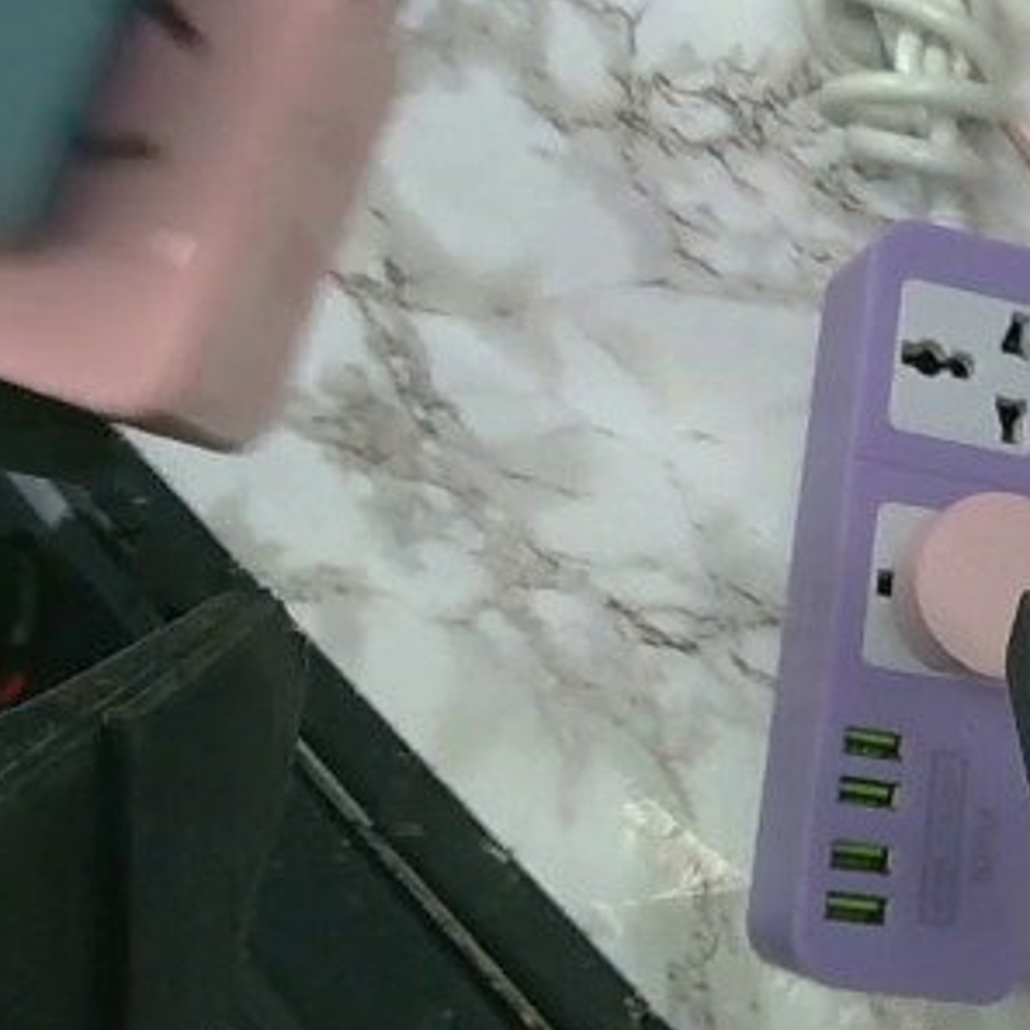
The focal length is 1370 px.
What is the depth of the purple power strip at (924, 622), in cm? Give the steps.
Actual size ≈ 15.7 cm
Edges: (883, 994), (968, 232)
Apparent size = sqrt((968 - 883)^2 + (994 - 232)^2) = 767 px
Distance = focal length * actual size / apparent size = 1370 * 15.7 / 767 = 28.0 cm
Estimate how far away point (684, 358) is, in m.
0.378
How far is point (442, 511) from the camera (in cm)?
39.8
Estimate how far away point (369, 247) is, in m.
0.448
